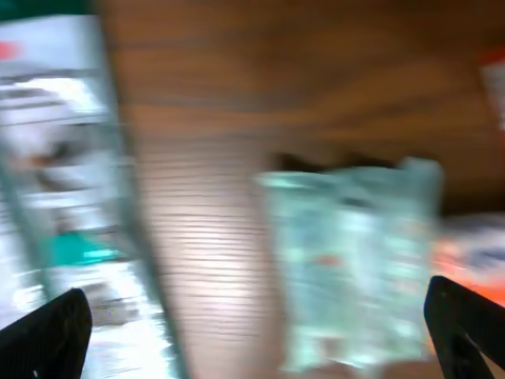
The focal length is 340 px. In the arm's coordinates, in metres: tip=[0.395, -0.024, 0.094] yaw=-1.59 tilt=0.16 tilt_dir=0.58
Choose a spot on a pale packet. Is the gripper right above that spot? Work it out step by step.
Pale packet: pixel (352, 262)
Where the gripper would land: (266, 196)
Offset right in the picture: about 0.052 m
Offset up in the picture: about -0.040 m
Picture right, in the arm's axes = (cos(yaw), sin(yaw)) = (cos(-1.59), sin(-1.59)) = (-0.019, -1.000)
Picture up, in the arm's axes = (-sin(yaw), cos(yaw)) = (1.000, -0.019)
Move = offset right * picture right + offset up * picture up = 0.052 * (-0.019, -1.000) + (-0.040) * (1.000, -0.019) = (-0.041, -0.051) m
Target = tip + move = (0.395, -0.024) + (-0.041, -0.051) = (0.354, -0.075) m
Distance to move = sqrt((-0.041)^2 + (-0.051)^2) = 0.065 m
Lined up (within 0.02 m)? 0.065 >= 0.02, so no
